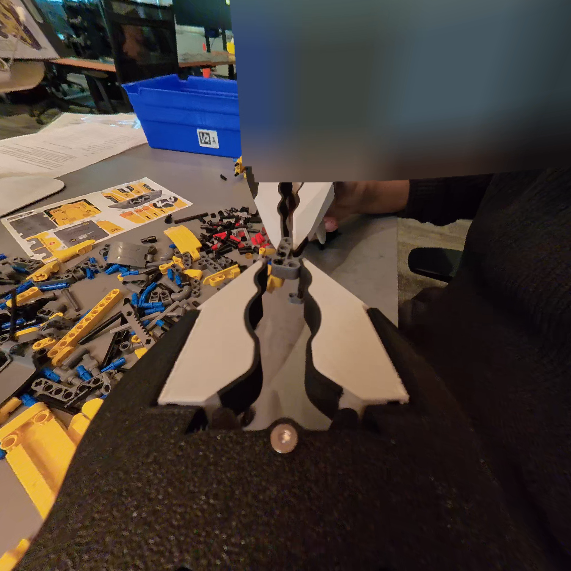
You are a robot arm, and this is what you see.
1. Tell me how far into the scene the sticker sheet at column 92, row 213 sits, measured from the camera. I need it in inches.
12.8 inches or so.
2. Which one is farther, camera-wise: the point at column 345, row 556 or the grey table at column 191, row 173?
Probably the grey table at column 191, row 173.
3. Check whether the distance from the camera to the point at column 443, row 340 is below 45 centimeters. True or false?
True
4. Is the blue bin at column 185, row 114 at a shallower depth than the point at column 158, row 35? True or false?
True
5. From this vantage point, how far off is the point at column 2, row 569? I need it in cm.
10.7 centimeters or so.
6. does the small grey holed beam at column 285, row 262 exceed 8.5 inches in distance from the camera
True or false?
False
